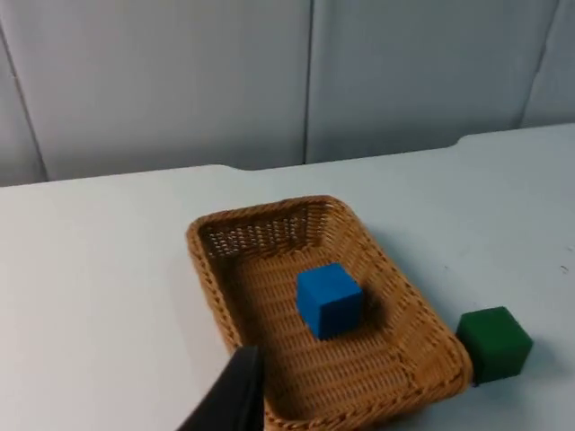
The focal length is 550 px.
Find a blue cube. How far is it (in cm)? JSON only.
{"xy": [330, 301], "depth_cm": 53.7}
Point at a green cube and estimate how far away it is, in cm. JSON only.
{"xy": [493, 343], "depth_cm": 52.2}
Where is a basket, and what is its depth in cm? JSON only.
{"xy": [261, 213], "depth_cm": 64.9}
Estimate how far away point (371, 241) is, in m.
0.607
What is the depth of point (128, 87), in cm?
78.1
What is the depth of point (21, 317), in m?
0.592
